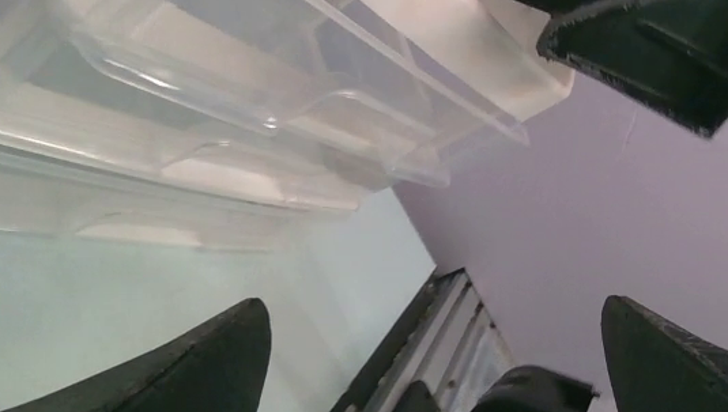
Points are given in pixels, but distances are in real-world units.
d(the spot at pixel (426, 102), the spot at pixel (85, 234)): 7 in
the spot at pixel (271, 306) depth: 16 in
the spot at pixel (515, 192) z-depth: 25 in
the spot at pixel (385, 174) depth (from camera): 13 in
